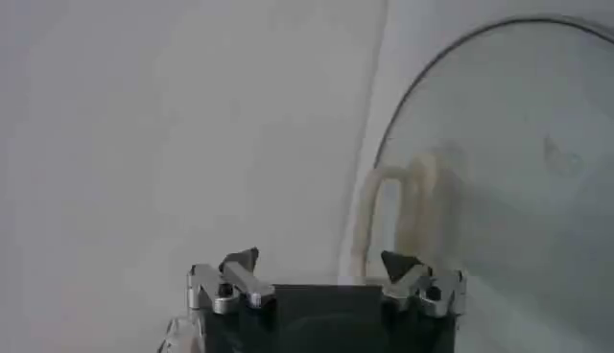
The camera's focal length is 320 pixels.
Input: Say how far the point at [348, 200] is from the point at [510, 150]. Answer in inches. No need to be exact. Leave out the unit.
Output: 11
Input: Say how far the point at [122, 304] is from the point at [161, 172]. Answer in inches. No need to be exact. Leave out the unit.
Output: 8
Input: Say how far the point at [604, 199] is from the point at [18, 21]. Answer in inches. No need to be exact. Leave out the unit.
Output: 20
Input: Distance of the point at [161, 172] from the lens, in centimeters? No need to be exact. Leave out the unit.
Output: 40
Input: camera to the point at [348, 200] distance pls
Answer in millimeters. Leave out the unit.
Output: 447
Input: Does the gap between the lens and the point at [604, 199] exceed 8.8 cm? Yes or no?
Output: yes
